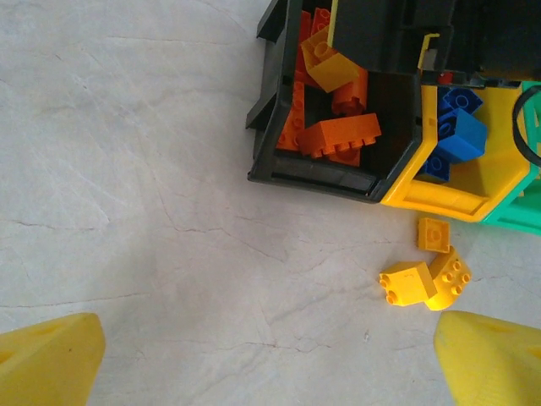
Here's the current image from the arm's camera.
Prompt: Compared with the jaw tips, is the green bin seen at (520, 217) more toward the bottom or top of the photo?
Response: The green bin seen at (520, 217) is nearer the top of the photo than the jaw tips.

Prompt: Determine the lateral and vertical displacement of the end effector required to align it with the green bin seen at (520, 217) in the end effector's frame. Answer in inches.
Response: The in-plane displacement from the gripper axis to the green bin seen at (520, 217) amounts to 10.4in to the right and 3.5in down.

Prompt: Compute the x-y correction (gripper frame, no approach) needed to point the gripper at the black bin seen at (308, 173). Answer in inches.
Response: The sideways and vertical offset from the gripper's axis to the black bin seen at (308, 173) is 1.3in to the right and 0.8in down.

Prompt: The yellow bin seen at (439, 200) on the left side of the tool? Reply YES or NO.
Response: NO

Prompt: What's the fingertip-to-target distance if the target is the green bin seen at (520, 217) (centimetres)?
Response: About 36.1cm straight-line.

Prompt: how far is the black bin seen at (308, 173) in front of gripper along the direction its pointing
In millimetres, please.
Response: Approximately 177mm.

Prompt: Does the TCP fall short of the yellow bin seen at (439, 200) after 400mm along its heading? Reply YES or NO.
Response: NO

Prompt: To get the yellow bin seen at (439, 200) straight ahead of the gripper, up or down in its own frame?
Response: In the end effector's frame, pointing straight at the yellow bin seen at (439, 200) requires the gripper to move down.

